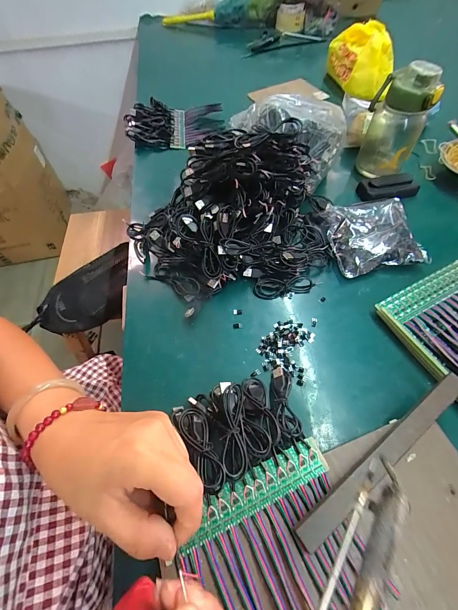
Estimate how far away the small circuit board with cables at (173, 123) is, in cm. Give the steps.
Endpoints: (123, 119), (224, 127)
Real size: about 23.3 cm
Size in pixels = sqrt((224 - 123)^2 + (127 - 119)^2) = 101 px
Focal length: about 280 px
Distance = focal length * real size / size in pixels = 280 * 23.3 / 101 = 64.6 cm
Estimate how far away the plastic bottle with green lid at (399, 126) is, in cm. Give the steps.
Endpoints: (425, 60), (366, 177)
Real size: about 22.8 cm
Size in pixels = sqrt((425 - 366)^2 + (177 - 60)^2) = 131 px
Distance = focal length * real size / size in pixels = 280 * 22.8 / 131 = 48.7 cm
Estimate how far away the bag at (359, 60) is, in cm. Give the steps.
Endpoints: (369, 20), (369, 101)
Real size: about 19.4 cm
Size in pixels = 101 - 20 = 81 px
Distance = focal length * real size / size in pixels = 280 * 19.4 / 81 = 67.1 cm
